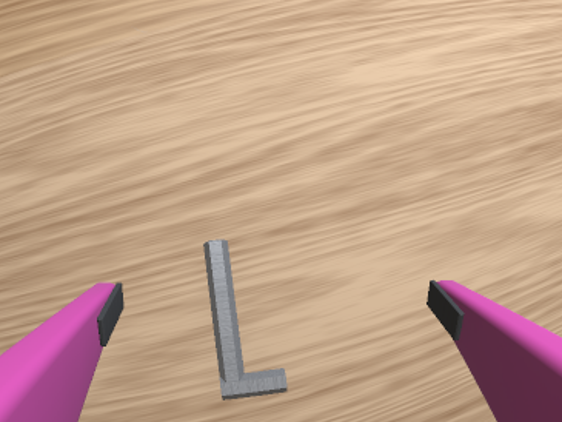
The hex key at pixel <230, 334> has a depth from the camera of 0.169 m.
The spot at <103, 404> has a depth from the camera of 0.167 m.
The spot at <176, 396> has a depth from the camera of 0.170 m.
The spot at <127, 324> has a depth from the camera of 0.174 m.
